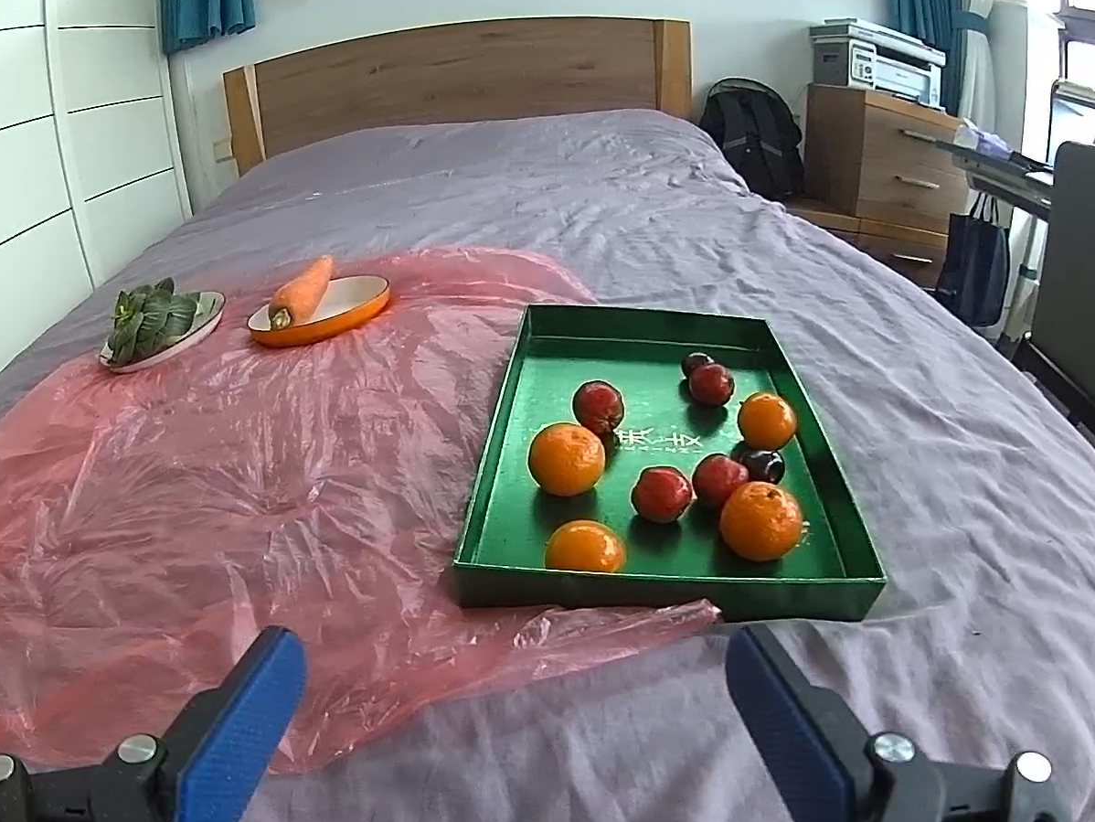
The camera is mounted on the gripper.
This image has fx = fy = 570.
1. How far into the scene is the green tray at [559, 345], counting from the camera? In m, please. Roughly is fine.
Roughly 0.49 m.
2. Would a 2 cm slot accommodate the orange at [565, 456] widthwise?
No.
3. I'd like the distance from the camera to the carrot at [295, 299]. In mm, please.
Roughly 561 mm.
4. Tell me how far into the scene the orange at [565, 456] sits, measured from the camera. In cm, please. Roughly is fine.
Roughly 32 cm.
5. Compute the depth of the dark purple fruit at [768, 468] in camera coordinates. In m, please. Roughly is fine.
Roughly 0.32 m.
